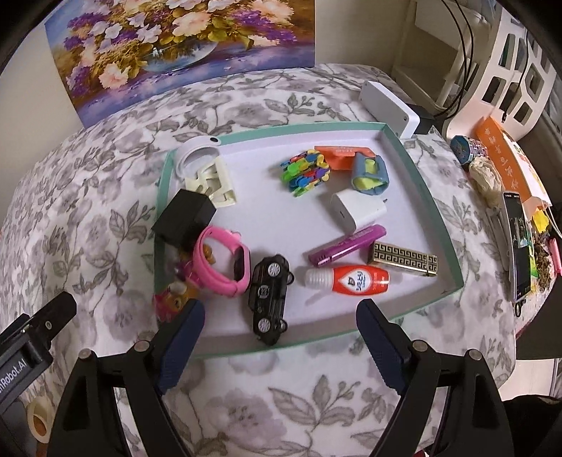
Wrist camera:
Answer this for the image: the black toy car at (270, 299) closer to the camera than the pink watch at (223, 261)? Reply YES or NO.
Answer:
YES.
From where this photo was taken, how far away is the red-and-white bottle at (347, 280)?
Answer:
17.5 cm.
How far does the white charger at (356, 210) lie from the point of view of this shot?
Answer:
19.5 cm.
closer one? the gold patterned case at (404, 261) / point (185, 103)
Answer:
The gold patterned case at (404, 261).
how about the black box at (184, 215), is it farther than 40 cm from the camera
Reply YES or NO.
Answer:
NO.
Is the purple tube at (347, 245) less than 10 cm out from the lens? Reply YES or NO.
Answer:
NO.
